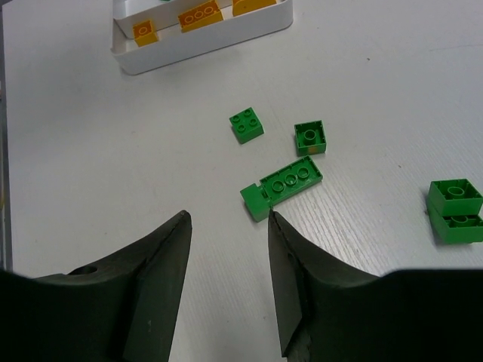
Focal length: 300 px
[request] Is the white tray near (176, 45) found to the left or right of the long green brick near (300, 175) in this wrist-cam image?
[reply] Left.
[request] From this view, does the small green brick near (245, 122) appear narrower than 1 cm? Write 1 for yes and 0 for no.
[reply] 0
[request] What displacement of the small green brick near (245, 122), in camera-frame left/right, up/down and forward/back, would make it coincide with the long green brick near (300, 175)?
[reply] Right 6.2 cm, down 6.5 cm, back 2.6 cm.
